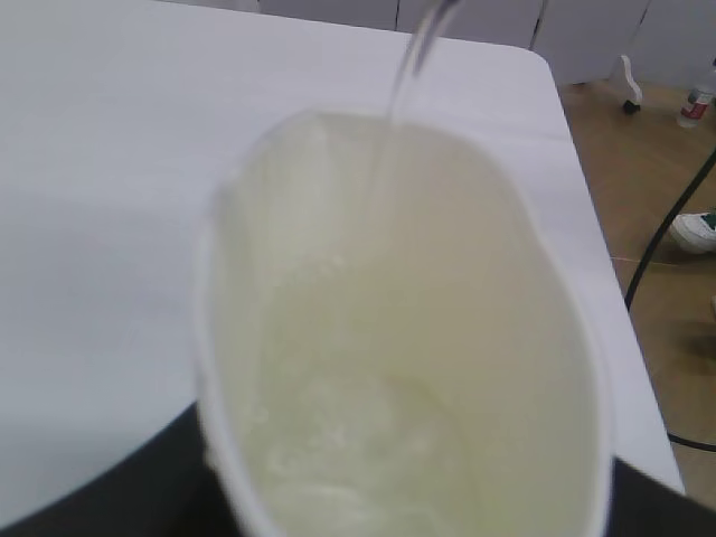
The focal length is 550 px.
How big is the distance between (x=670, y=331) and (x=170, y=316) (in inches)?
46.05

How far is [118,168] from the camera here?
30.6 cm

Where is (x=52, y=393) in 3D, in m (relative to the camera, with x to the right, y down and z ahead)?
(-0.115, 0.054, 0.209)

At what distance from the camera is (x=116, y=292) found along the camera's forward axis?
245 millimetres

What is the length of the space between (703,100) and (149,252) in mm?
1942

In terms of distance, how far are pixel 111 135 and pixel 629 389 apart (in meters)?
0.303

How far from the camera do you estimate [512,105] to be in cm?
39.3

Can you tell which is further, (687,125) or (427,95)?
(687,125)

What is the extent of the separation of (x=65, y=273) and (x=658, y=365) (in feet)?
3.666

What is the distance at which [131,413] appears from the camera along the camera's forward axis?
206mm

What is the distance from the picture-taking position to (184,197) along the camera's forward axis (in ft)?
0.965

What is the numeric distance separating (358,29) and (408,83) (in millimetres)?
94

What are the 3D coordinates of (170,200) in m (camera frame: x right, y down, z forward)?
(-0.099, -0.026, 0.291)

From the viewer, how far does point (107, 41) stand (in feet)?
1.335

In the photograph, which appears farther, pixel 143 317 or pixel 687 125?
pixel 687 125

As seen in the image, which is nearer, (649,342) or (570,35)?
(649,342)

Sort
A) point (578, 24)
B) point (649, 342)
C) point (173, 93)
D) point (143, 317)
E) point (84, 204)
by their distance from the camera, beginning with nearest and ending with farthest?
1. point (143, 317)
2. point (84, 204)
3. point (173, 93)
4. point (649, 342)
5. point (578, 24)

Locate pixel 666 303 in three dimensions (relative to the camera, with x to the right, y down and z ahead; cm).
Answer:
(66.7, 11.6, 120.2)

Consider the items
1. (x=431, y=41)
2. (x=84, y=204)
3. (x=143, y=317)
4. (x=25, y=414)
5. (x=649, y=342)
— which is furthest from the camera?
(x=649, y=342)

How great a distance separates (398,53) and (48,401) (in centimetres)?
34.6

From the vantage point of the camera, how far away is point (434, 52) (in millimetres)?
444

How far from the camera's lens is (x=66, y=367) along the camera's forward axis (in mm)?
217

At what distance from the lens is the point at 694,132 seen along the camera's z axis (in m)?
1.731
